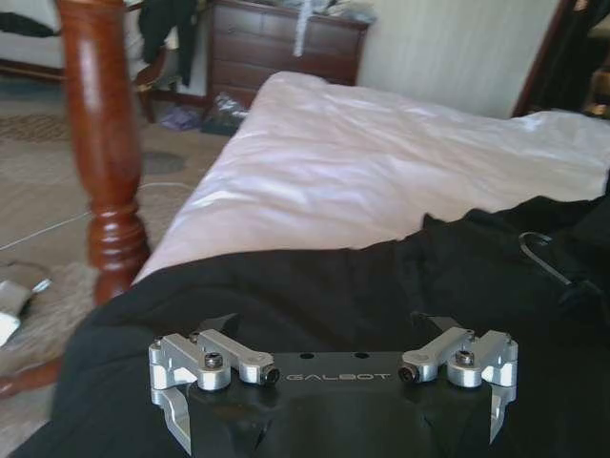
the surface at x=69, y=196 ↔ the surface at x=362, y=44 distance	223 centimetres
depth at the surface at x=362, y=44	278 centimetres
deeper of the surface at x=392, y=262 and the surface at x=502, y=100	the surface at x=502, y=100
